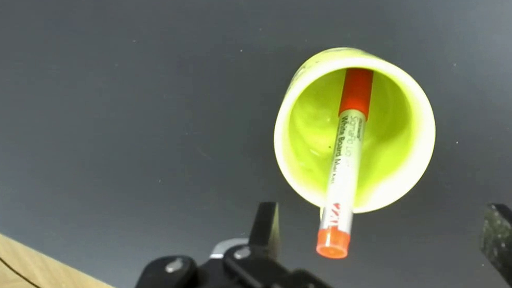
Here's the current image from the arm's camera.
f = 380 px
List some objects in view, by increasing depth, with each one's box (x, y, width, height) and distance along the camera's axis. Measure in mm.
1. red whiteboard marker: [316, 68, 57, 190]; 193 mm
2. yellow cup: [274, 47, 161, 166]; 242 mm

